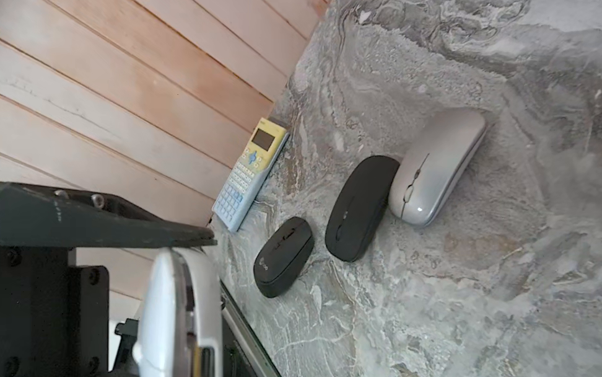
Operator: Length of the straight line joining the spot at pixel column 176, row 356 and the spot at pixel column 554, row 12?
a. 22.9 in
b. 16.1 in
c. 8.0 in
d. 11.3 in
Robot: b.
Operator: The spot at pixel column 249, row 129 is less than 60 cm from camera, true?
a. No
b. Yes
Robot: a.
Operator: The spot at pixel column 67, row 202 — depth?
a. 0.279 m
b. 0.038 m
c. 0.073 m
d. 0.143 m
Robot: d.
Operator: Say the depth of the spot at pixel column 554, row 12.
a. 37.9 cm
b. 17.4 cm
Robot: a.
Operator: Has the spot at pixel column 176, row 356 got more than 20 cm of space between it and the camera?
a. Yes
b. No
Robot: b.
